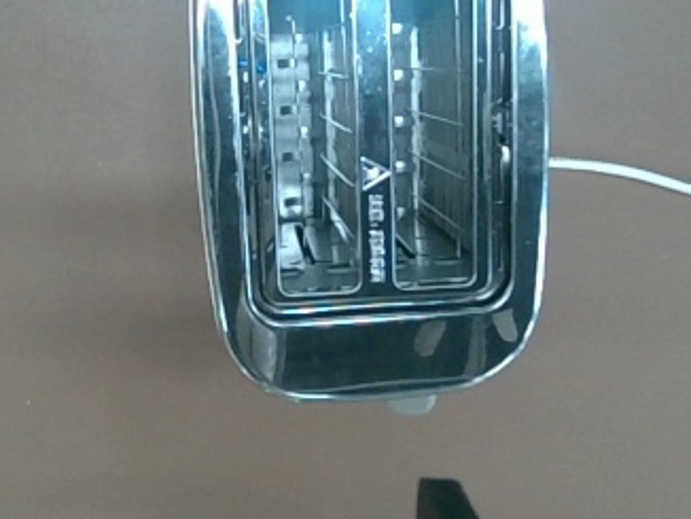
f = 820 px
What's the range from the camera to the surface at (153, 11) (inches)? 19.8 in
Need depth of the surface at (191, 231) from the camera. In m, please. 0.539 m
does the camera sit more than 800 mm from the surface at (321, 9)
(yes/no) no
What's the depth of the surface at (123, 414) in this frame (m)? 0.562 m
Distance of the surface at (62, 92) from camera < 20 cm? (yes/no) no
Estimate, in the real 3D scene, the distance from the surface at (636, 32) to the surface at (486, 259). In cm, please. 25.5 cm
